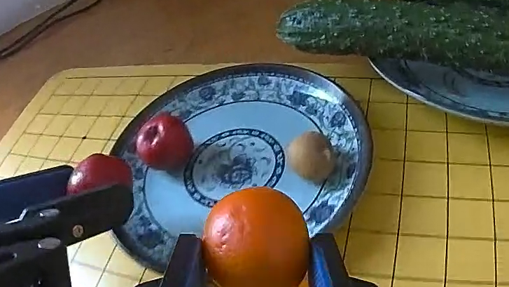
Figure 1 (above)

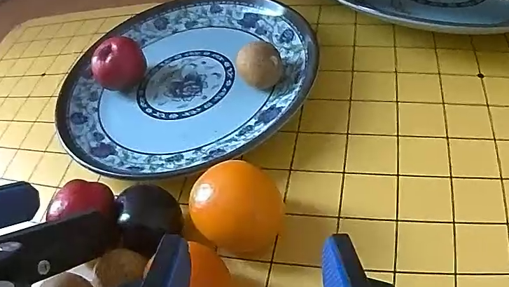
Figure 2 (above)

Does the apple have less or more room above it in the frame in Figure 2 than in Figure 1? less
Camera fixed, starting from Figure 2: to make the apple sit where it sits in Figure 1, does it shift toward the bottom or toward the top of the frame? toward the bottom
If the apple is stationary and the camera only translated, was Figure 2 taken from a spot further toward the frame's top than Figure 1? no
